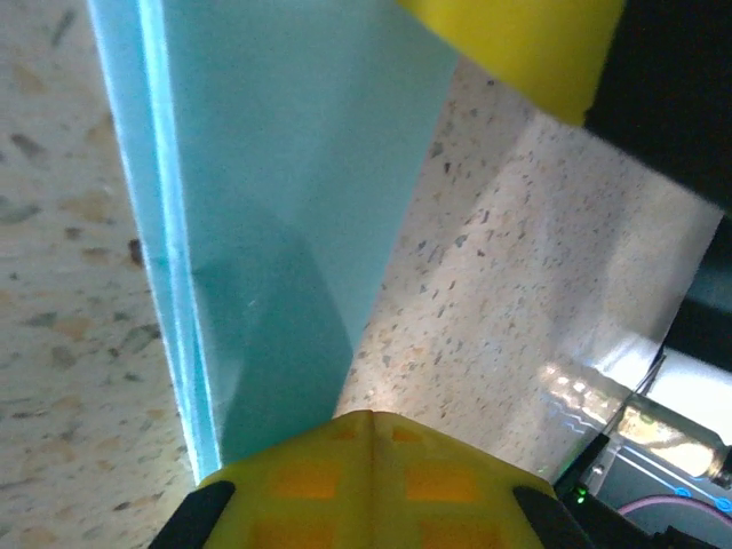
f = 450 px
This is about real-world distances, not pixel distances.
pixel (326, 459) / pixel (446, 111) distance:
65 millimeters.
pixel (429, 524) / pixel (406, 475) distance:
10 millimeters.
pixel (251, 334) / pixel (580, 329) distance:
193 millimeters.
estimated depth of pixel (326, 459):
71 millimeters.
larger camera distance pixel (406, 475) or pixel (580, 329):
Pixel (580, 329).
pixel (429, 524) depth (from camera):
58 millimeters.
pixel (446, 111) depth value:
83 millimeters.
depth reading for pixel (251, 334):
69 millimeters.
